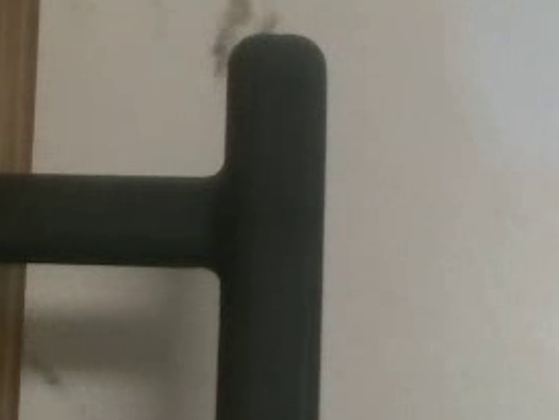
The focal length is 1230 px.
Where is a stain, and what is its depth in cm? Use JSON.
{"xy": [241, 19], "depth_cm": 25.4}
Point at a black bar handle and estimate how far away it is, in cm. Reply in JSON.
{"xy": [245, 223], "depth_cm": 15.9}
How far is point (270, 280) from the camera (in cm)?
15.7
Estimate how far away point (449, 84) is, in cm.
25.0
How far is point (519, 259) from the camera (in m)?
0.245
